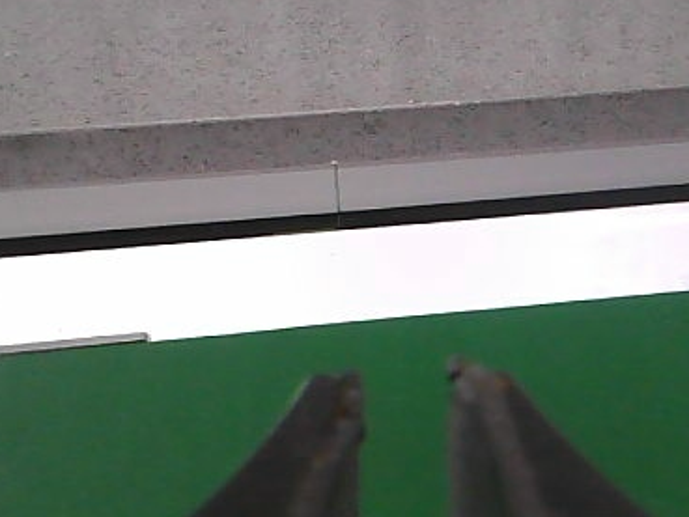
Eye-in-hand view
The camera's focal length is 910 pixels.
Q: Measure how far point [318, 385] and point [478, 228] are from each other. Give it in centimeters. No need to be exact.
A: Around 51 cm.
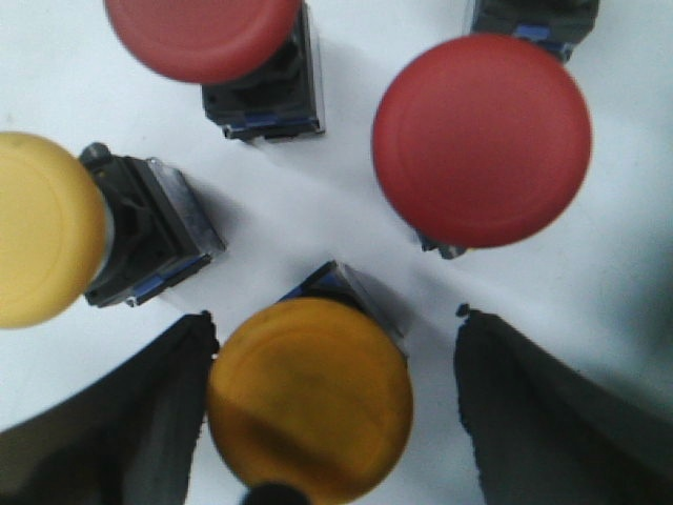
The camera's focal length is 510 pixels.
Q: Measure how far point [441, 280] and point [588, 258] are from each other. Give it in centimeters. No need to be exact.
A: Around 5 cm.
